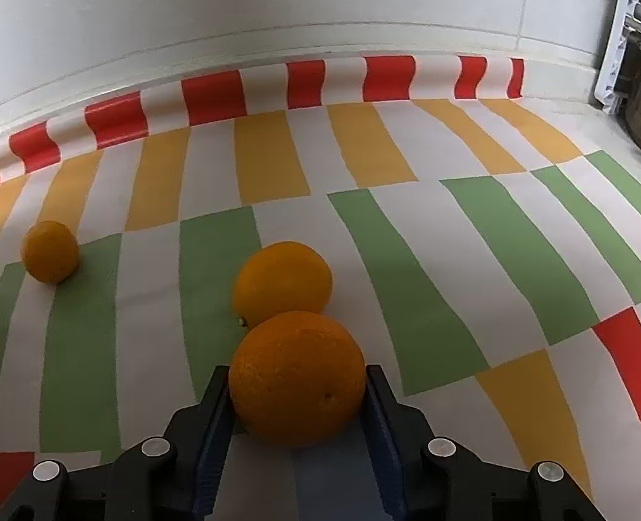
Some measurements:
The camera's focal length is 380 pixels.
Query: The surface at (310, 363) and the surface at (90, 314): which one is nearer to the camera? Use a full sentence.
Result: Weighing the surface at (310, 363) against the surface at (90, 314) for camera distance, the nearer is the surface at (310, 363).
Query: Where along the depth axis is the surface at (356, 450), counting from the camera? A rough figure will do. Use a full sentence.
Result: The surface at (356, 450) has a depth from the camera of 0.11 m.
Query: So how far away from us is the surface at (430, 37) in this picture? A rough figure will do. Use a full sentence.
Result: Seen from the camera, the surface at (430, 37) lies at a depth of 0.27 m.
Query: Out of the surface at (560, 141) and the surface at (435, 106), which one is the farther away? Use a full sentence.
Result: Ranking the surface at (560, 141) and the surface at (435, 106) by depth, the farther comes out as the surface at (435, 106).
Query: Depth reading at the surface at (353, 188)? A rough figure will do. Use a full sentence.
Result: Seen from the camera, the surface at (353, 188) lies at a depth of 0.21 m.
